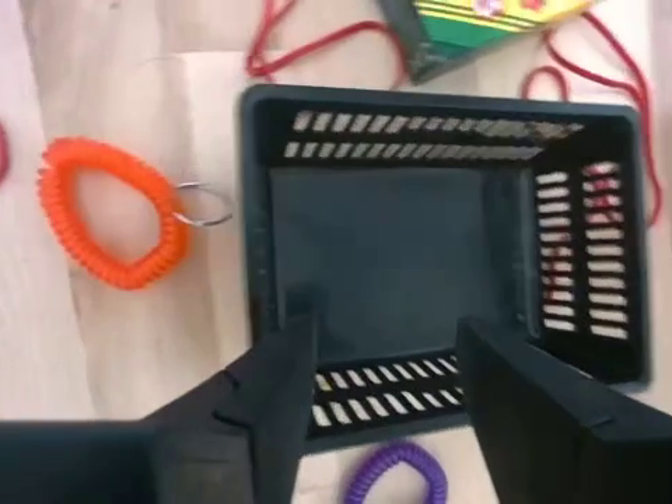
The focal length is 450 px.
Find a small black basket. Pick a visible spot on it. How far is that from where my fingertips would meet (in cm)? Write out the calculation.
Where the fingertips would meet: pixel (397, 333), depth ≈ 10.9 cm
Small black basket: pixel (440, 105), depth ≈ 14.7 cm
Forward = object depth − fingertip depth = 14.7 − 10.9 = 3.8 cm
Right of the fingertips ≈ 1.8 cm
Down from the fingertips ≈ -6.7 cm
Distance = √(forward² + right² + down²) = √(3.8² + 1.8² + (-6.7)²) = 7.9 cm
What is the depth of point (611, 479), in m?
0.054
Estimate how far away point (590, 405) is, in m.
0.064
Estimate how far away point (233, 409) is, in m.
0.061
